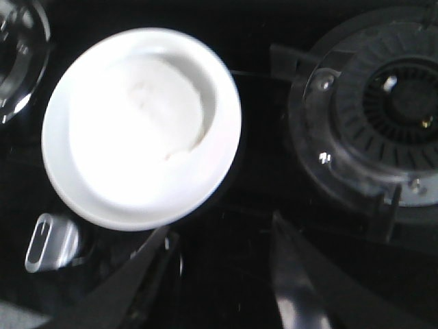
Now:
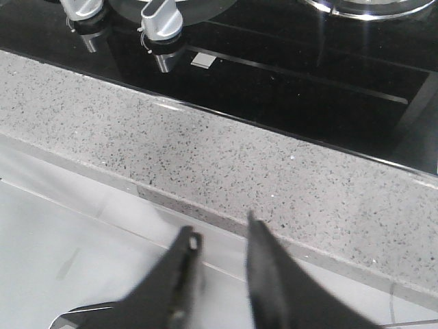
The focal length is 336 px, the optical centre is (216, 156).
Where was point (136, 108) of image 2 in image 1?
out of view
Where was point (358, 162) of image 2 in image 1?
out of view
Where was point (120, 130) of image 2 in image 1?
out of view
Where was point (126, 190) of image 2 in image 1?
out of view
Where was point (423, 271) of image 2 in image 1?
out of view
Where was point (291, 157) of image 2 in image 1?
out of view
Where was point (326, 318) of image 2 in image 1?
on the gripper
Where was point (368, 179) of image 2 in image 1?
out of view
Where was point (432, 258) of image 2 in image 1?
out of view
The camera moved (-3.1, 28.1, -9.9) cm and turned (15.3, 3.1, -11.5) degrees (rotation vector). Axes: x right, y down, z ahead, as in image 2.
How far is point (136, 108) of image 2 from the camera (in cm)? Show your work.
Match in image 1: out of view, so can't triangulate
Estimated depth: about 31.3 cm
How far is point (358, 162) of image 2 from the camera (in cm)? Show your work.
Match in image 1: out of view, so can't triangulate
Estimated depth: about 27.6 cm
